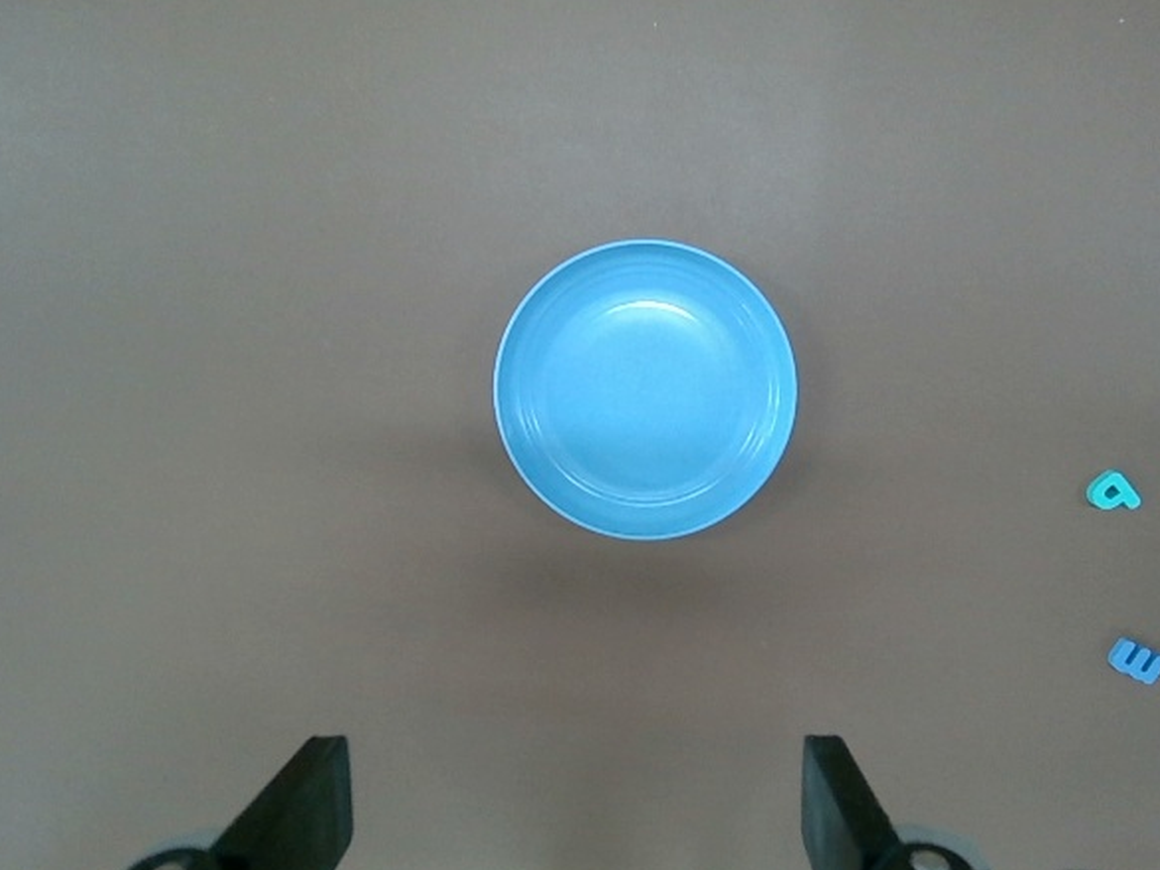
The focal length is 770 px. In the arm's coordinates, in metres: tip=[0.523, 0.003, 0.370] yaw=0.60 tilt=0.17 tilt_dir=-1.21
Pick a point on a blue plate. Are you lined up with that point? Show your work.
Blue plate: pixel (645, 379)
Spot straight below the gripper: (633, 415)
Offset right in the image ≈ 0.008 m
Offset up in the image ≈ 0.024 m
Image right, in the arm's axes = (cos(yaw), sin(yaw)) = (cos(0.60), sin(0.60)) = (0.825, 0.565)
Image up, in the arm's axes = (-sin(yaw), cos(yaw)) = (-0.565, 0.825)
Move = offset right × image right + offset up × image up = 0.008 × (0.825, 0.565) + 0.024 × (-0.565, 0.825) = (-0.007, 0.024) m
Goal = tip + move = (0.523, 0.003) + (-0.007, 0.024) = (0.516, 0.027) m
Distance to move = √((-0.007)² + 0.024²) = 0.025 m
Lined up (within 0.02 m)? 0.025 ≥ 0.02, so no
